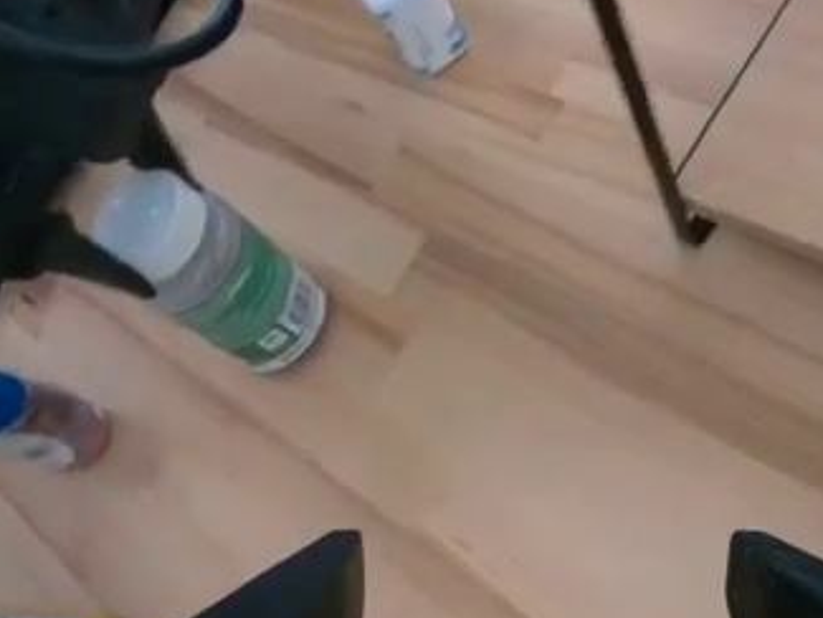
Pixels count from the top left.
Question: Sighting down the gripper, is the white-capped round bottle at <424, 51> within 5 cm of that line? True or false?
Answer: False

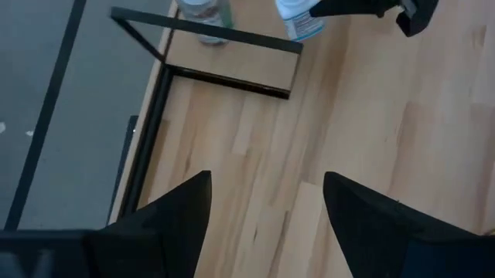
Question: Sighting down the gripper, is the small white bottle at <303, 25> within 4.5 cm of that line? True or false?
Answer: False

